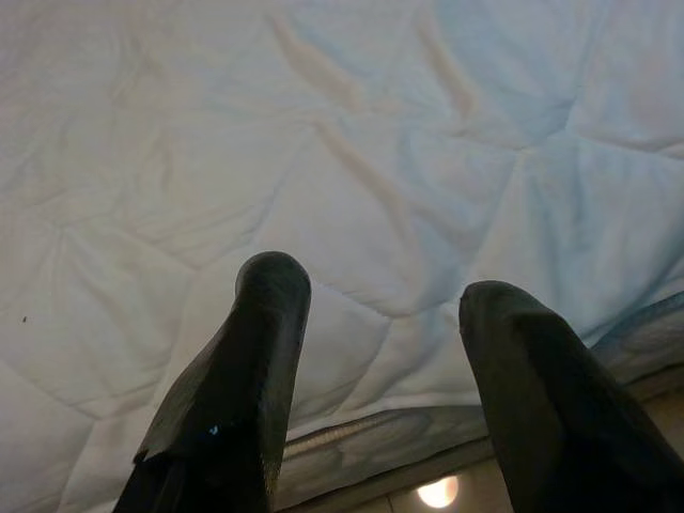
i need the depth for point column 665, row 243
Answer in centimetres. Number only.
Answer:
21.3
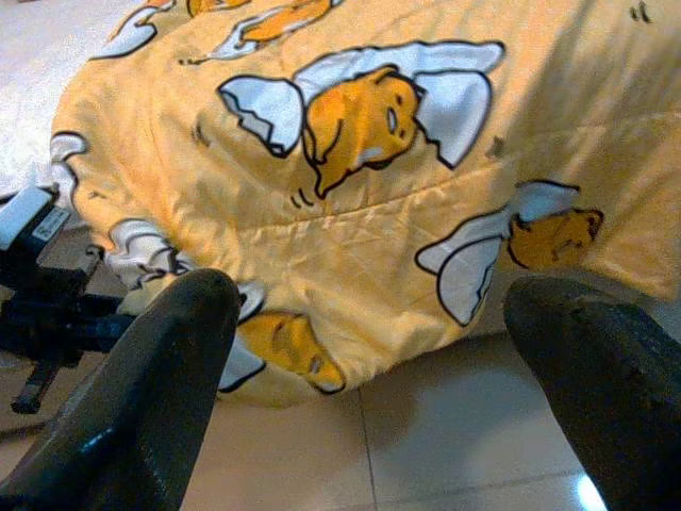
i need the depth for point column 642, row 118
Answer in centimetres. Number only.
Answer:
47.7
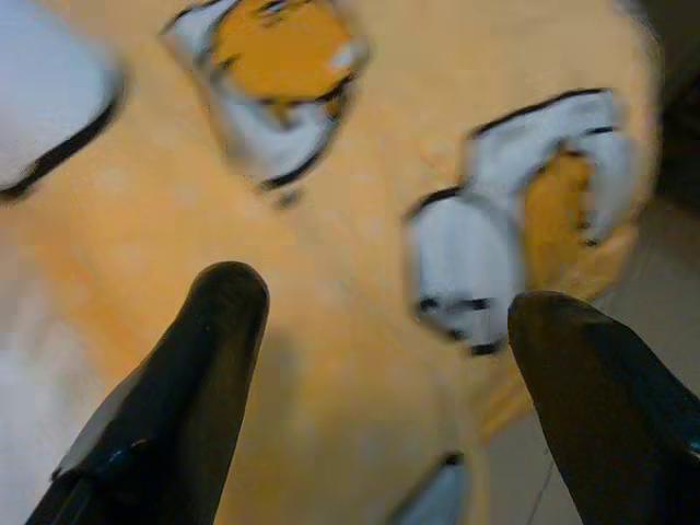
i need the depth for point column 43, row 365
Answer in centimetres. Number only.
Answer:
18.0
